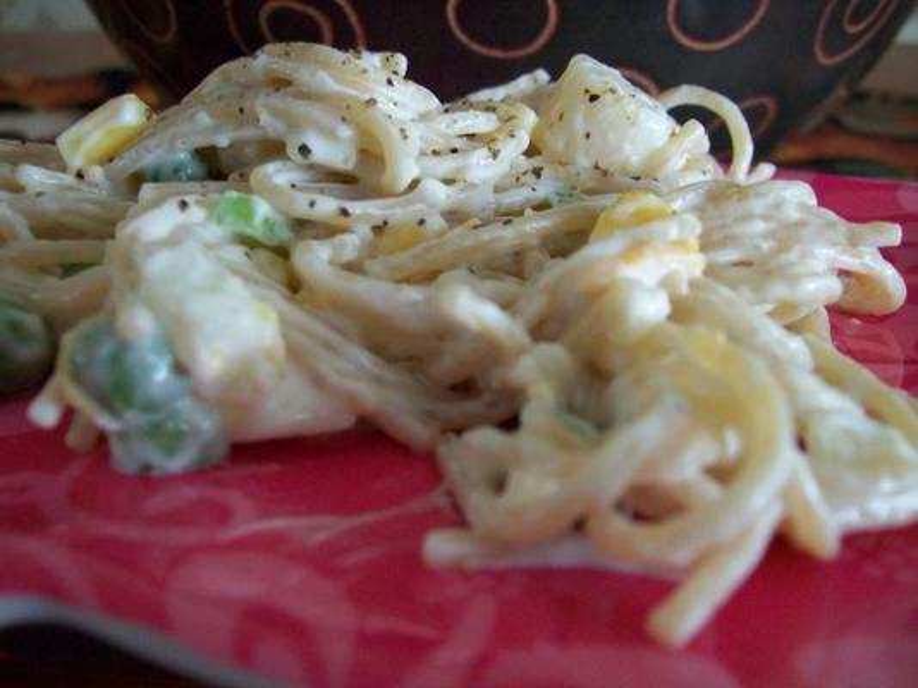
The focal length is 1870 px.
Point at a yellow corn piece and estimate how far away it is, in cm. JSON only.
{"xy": [104, 131], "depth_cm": 20.7}
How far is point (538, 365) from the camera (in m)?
0.17
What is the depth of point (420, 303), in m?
0.18
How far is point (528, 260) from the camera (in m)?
0.19
